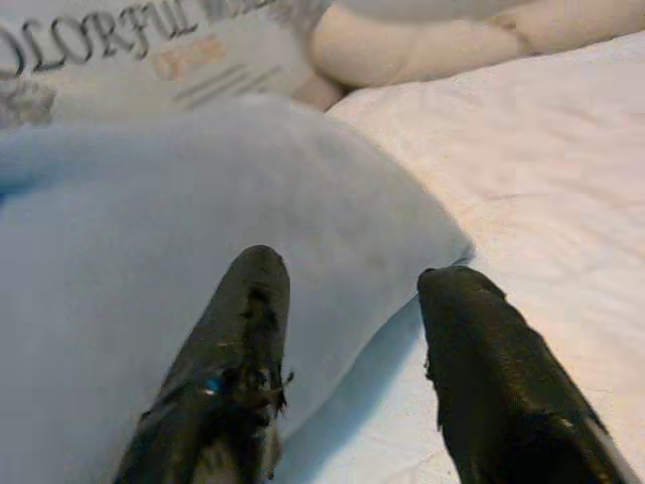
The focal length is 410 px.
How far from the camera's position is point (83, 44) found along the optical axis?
554mm

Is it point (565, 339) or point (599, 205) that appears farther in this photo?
point (599, 205)

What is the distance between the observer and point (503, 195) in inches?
17.67

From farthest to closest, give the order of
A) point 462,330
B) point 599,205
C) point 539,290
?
point 599,205 → point 539,290 → point 462,330

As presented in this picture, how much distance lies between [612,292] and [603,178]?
0.185 metres

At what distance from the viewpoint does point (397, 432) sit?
0.243 m

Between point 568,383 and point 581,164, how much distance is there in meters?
0.487

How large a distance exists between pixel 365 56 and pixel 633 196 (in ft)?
2.378

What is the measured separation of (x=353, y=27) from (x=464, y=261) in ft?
2.649

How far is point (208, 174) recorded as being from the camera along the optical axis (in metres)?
0.236

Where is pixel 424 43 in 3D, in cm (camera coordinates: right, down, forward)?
(24.0, -44.1, 93.8)

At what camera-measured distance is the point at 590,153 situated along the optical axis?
18.75 inches

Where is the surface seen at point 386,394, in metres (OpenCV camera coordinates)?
(0.042, 0.100, 0.261)

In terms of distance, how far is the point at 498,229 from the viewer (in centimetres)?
39.6

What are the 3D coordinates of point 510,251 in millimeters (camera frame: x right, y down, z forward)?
(168, 13, 362)

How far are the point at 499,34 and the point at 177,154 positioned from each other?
92.4 cm

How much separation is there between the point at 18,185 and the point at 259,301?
0.185 meters

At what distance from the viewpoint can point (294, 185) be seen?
0.252 m

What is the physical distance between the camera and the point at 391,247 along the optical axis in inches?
11.55

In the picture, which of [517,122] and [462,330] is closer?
[462,330]

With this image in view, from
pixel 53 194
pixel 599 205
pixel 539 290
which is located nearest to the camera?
pixel 53 194

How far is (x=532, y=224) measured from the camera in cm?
38.9

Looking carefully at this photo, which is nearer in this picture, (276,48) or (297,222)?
(297,222)
